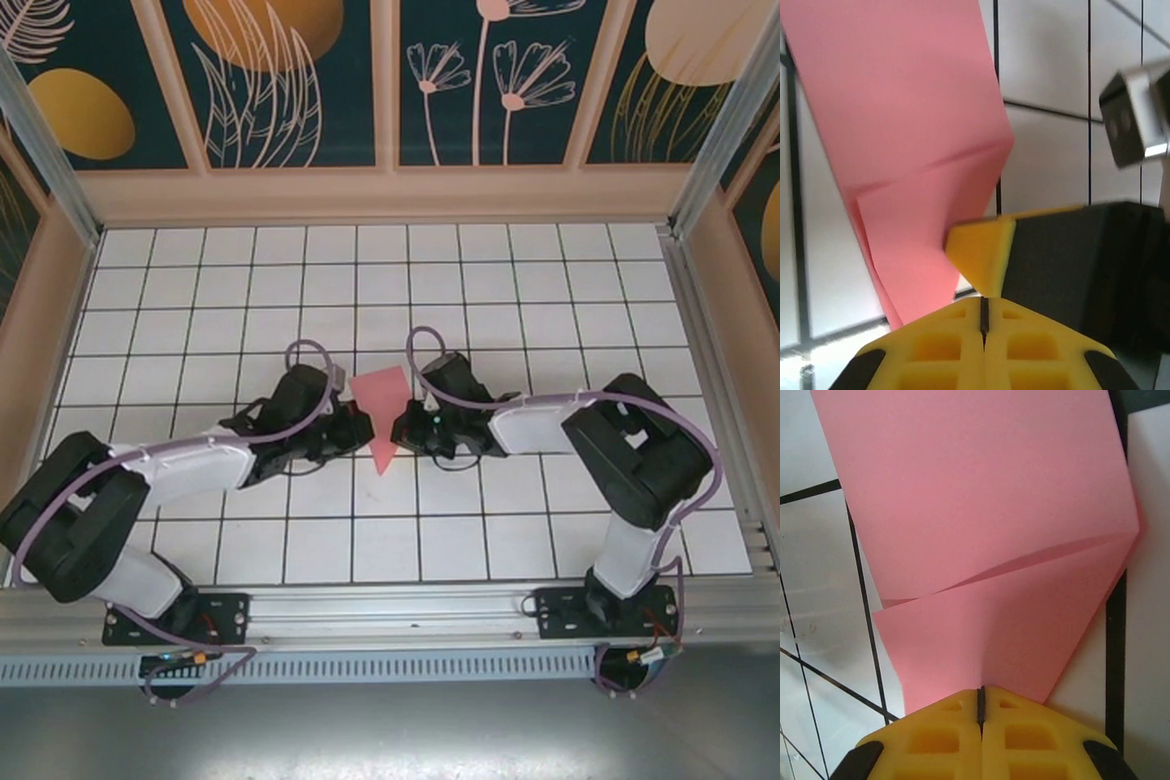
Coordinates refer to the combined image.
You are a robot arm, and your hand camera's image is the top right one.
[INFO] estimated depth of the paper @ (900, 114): 0.136 metres.
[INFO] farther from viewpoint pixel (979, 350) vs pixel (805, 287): Pixel (805, 287).
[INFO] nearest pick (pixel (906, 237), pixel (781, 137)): Pixel (781, 137).
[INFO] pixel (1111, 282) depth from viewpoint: 0.119 metres.
